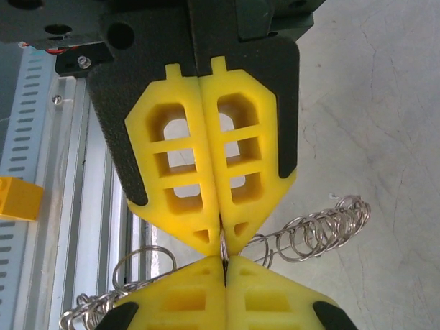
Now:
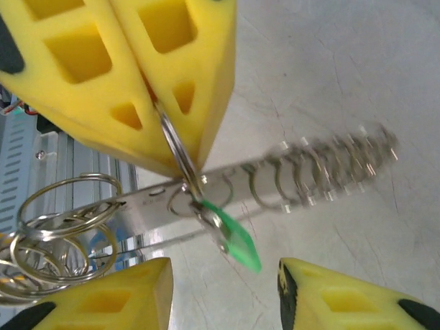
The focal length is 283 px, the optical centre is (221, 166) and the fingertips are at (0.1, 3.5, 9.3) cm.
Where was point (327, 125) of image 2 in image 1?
[349, 130]
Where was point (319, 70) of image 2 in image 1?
[355, 68]
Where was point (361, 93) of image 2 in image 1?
[391, 103]
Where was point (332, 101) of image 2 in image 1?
[360, 106]
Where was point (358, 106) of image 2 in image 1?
[385, 116]
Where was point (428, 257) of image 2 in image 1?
[409, 278]
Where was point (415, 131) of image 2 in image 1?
[433, 155]
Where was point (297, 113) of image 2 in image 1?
[322, 111]
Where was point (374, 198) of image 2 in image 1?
[376, 213]
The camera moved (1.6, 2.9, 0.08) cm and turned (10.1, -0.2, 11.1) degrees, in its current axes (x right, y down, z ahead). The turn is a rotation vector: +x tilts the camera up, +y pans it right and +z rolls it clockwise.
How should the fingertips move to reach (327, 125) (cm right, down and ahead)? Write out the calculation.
Same point in image 1: (349, 130)
Lens distortion: small
With the camera's turn undone = (349, 130) rotated by (-10.1, 0.2, -11.1) degrees = (344, 156)
Parallax in y = 156 - 125 = 31 px
Pixels from centre = 156 - 166 = -10 px
Depth = (focal length · move down - pixels from centre · move ahead) / parallax = (283 · 2.9 - (-10) · 0.08) / 31 = (820.7 - (-0.8)) / 31 = 821.5 / 31 = 26.5 cm
Right of the camera = (x - centre x) · depth / focal length = (327 - 221) · 26.5 / 283 = 9.9 cm
Down from the camera = (y - centre y) · depth / focal length = (125 - 166) · 26.5 / 283 = -3.8 cm
Offset = (right, down, depth) - fingertips = (9.9, -3.8, 26.5) - (0.1, 3.5, 9.3) = (9.8, -7.3, 17.2) cm
Would the fingertips close on that exact spot? no
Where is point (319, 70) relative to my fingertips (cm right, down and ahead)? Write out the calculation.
Same point in image 1: (355, 68)
Lens distortion: small
With the camera's turn undone = (355, 68) rotated by (-10.1, 0.2, -11.1) degrees = (334, 98)
Parallax in y = 98 - 70 = 28 px
Pixels from centre = 98 - 166 = -68 px
Depth = (focal length · move down - pixels from centre · move ahead) / parallax = (283 · 2.9 - (-68) · 0.08) / 28 = (820.7 - (-5.44)) / 28 = 826.14 / 28 = 29.5 cm
Right of the camera = (x - centre x) · depth / focal length = (319 - 221) · 29.5 / 283 = 10.2 cm
Down from the camera = (y - centre y) · depth / focal length = (70 - 166) · 29.5 / 283 = -10.0 cm
Offset = (right, down, depth) - fingertips = (10.2, -10.0, 29.5) - (0.1, 3.5, 9.3) = (10.1, -13.5, 20.2) cm
Would the fingertips close on that exact spot? no
